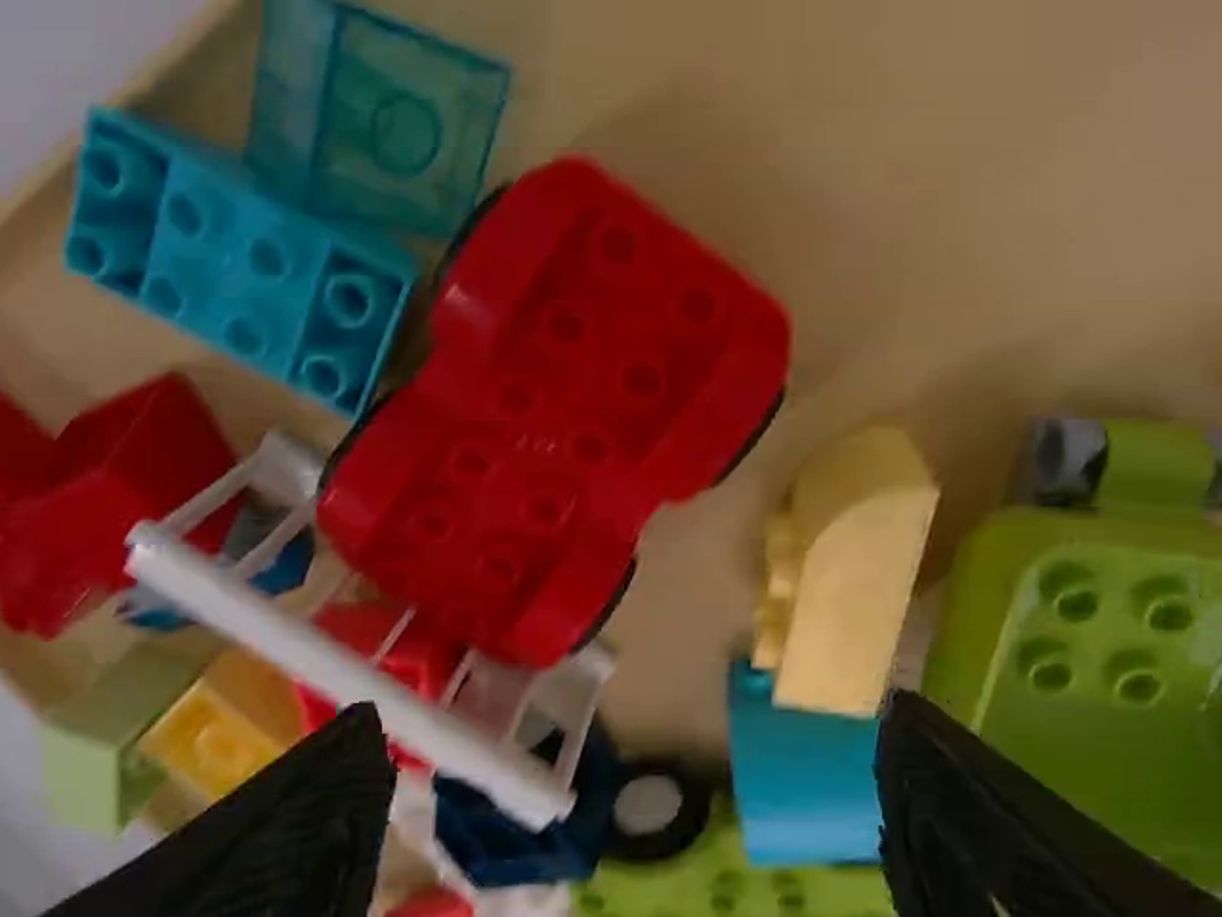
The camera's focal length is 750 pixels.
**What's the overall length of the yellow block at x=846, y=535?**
5.7 cm

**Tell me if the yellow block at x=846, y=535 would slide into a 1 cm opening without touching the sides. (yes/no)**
No

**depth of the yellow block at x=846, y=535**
13.0 cm

